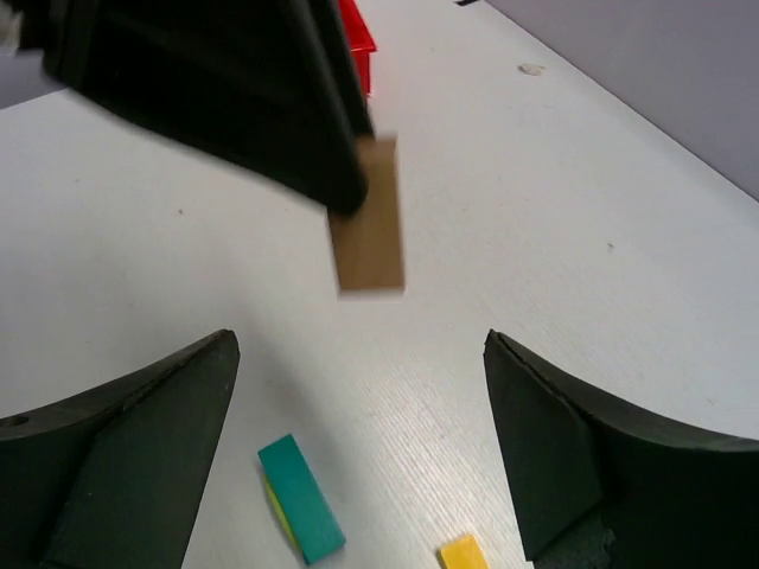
sideways alignment to the longer teal block (inches; count left as positive):
1.4
